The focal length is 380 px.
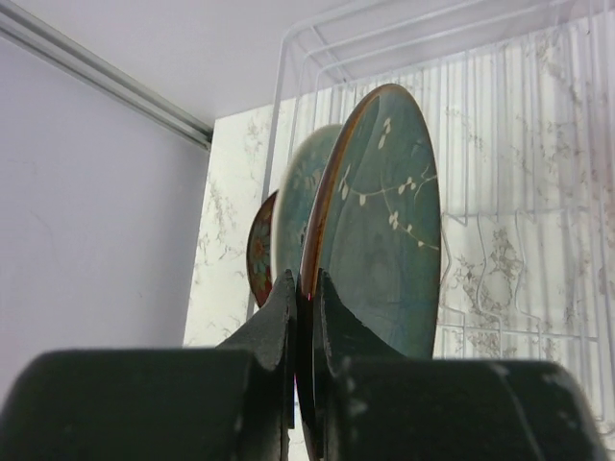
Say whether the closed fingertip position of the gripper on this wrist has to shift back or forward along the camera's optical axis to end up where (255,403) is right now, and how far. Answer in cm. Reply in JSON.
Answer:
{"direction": "back", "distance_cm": 10.6}

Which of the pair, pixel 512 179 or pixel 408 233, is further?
pixel 512 179

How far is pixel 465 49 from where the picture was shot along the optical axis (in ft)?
1.427

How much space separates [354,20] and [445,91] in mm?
133

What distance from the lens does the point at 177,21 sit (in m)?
0.428

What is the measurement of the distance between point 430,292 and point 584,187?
0.698 feet

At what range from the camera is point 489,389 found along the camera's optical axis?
32 millimetres

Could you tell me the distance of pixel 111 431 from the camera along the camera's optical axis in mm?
30

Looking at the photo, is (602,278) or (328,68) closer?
(602,278)

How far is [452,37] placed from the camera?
0.420 meters

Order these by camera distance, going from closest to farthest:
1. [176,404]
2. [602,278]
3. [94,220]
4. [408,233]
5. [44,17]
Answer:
[176,404]
[408,233]
[602,278]
[44,17]
[94,220]

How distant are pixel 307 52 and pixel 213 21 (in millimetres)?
115

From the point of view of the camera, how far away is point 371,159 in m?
0.188

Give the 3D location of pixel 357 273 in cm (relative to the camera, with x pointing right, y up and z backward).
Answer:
(2.2, -2.0, -18.6)

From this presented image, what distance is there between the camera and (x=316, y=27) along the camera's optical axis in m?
0.424

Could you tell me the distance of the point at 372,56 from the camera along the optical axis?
460 mm

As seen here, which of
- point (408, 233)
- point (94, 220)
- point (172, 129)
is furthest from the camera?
point (172, 129)

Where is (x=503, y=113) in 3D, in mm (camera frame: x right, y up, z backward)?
(204, 127, -401)

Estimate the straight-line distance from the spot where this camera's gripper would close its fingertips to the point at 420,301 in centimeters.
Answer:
12.5

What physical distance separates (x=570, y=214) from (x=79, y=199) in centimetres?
57.1

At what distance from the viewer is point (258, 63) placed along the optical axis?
1.617 ft

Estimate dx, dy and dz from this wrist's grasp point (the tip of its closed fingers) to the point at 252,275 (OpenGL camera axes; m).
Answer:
(-0.053, -0.021, -0.189)

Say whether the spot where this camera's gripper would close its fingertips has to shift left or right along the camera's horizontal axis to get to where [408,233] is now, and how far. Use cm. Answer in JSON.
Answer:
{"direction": "right", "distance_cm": 6.1}

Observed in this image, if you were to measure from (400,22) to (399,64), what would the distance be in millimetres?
68

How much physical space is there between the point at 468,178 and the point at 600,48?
173 millimetres

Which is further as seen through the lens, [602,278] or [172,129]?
[172,129]

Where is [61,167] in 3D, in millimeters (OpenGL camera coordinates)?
(-324, 82, -478)
